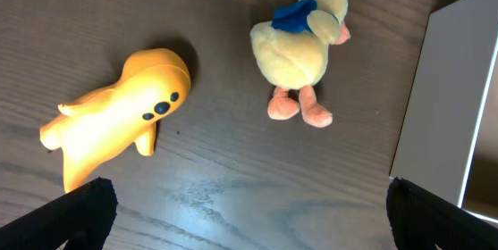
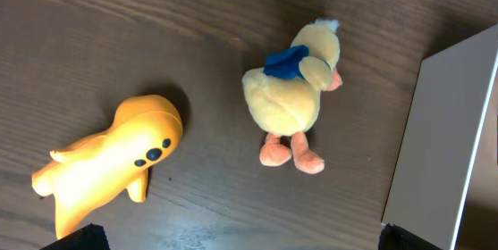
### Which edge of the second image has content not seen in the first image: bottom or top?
Top.

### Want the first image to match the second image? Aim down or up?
Up.

